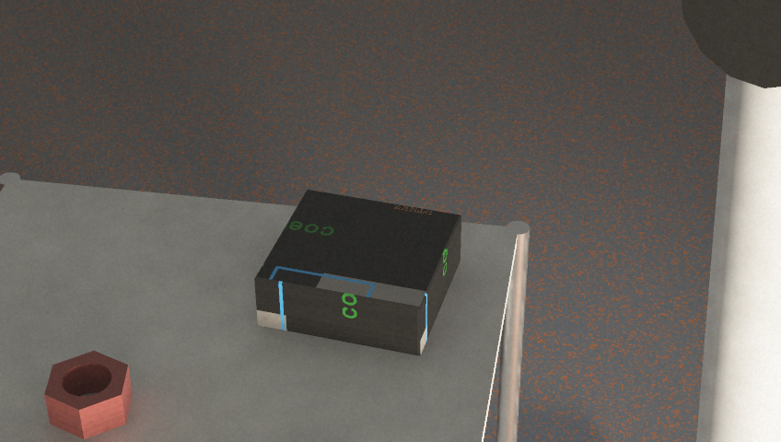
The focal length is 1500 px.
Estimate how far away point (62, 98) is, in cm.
206.0
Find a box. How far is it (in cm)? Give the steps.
Pixel: (359, 272)
Edge pixels: (269, 253), (448, 287)
Span in pixels = √((448 − 269)² + (287 − 253)²) = 182 px
Actual span ≈ 8.4 cm
Distance = focal length × actual span ÷ span in pixels = 1500 × 8.4 ÷ 182 = 69.2 cm
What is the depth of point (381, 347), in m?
0.667
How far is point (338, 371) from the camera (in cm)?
65.6
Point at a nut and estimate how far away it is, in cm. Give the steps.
Pixel: (94, 407)
Edge pixels: (46, 403), (131, 387)
Span in pixels = √((131 − 46)² + (403 − 387)²) = 86 px
Actual span ≈ 3.5 cm
Distance = focal length × actual span ÷ span in pixels = 1500 × 3.5 ÷ 86 = 61.0 cm
